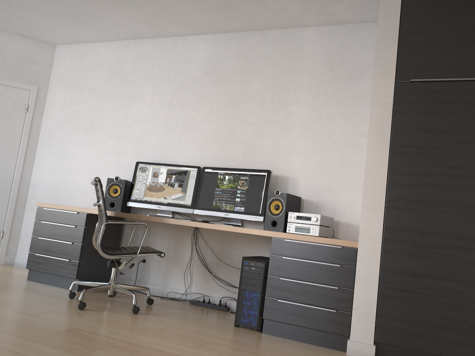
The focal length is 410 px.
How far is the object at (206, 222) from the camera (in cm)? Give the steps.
Edge pixels: (193, 221), (222, 224)
Physical size ≈ 24.5 cm
Size in pixels = √((222 − 193)² + (224 − 221)²) = 29 px
Distance from the camera = focal length × physical size ÷ size in pixels = 410 × 24.5 ÷ 29 = 346.4 cm
